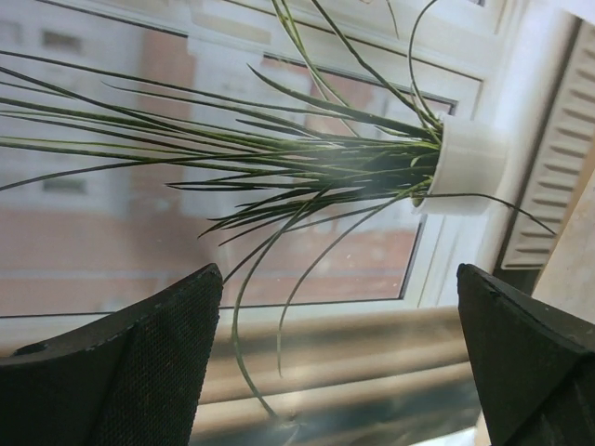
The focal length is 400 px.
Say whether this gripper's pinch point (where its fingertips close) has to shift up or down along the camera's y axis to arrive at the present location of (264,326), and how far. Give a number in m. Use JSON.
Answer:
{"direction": "down", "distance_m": 0.028}

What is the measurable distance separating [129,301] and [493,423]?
0.432 ft

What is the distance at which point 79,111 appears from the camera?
13.1 cm

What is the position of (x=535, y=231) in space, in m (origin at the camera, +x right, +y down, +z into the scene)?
(0.149, 0.006, 0.237)

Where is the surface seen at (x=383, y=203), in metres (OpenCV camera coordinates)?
(0.041, -0.009, 0.186)

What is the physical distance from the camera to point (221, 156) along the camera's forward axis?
0.152 m

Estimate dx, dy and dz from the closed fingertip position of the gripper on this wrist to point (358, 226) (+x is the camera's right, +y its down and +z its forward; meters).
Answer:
(0.013, -0.018, 0.037)

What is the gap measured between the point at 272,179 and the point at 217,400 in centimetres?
10.7

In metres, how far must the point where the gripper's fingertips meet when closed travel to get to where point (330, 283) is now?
0.044

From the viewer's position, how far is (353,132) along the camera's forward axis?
16.7 cm

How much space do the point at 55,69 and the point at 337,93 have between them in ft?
0.306

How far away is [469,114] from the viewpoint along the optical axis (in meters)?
0.186

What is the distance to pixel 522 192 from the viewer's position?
0.719 ft

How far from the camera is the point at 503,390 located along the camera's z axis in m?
0.102

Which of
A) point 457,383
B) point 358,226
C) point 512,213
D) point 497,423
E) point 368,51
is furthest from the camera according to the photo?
point 457,383

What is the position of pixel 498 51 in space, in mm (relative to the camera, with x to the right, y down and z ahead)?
(95, -81, 179)

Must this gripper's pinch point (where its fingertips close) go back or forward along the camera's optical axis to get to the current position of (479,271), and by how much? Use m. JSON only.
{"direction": "back", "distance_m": 0.019}

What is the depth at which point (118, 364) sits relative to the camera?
0.268 ft

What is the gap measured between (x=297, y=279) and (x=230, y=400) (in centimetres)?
6.7

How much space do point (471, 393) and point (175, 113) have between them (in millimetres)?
264

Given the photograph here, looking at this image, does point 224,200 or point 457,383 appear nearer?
point 224,200

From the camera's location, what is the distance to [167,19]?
130 millimetres

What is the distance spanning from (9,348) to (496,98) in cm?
22.8

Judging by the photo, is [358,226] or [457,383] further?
[457,383]

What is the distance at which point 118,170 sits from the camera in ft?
0.463

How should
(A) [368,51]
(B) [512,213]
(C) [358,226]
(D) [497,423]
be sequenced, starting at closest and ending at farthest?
(D) [497,423]
(A) [368,51]
(C) [358,226]
(B) [512,213]

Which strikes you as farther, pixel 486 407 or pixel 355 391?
pixel 355 391
